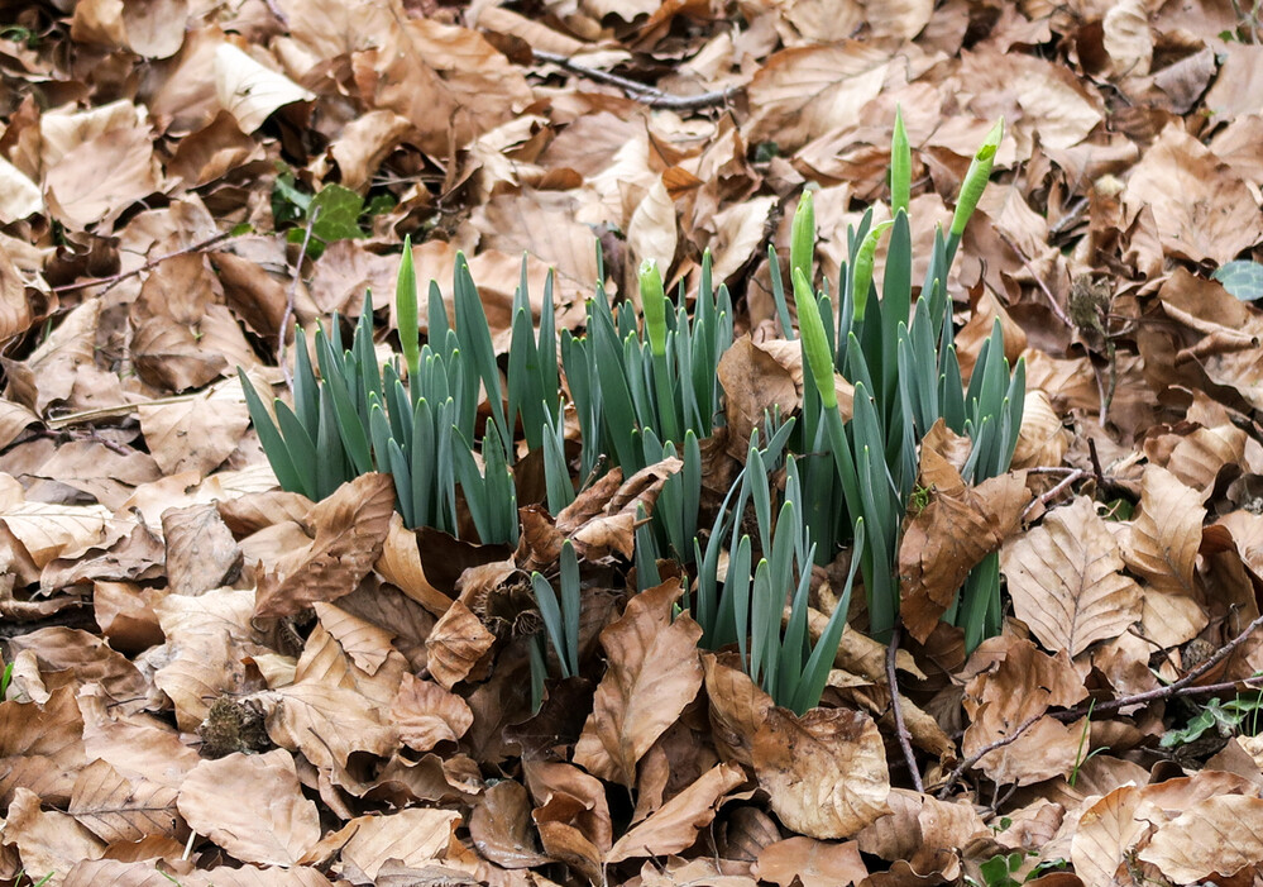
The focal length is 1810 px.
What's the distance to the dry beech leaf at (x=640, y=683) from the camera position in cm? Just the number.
65.5
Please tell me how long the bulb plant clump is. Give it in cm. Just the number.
28.2
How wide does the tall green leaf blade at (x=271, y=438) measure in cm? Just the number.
0.8
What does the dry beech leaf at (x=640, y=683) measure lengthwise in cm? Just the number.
7.6
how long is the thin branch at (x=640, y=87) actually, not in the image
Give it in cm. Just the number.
12.0
